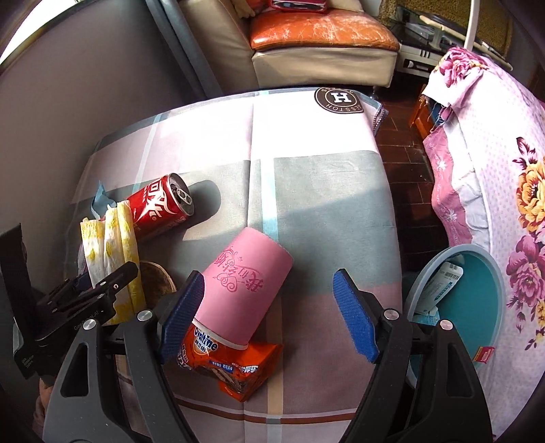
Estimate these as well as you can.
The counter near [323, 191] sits nine inches from the camera.
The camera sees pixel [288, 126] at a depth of ten inches.
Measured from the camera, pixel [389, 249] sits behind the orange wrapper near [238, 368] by two inches.
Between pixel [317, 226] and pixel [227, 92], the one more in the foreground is pixel [317, 226].
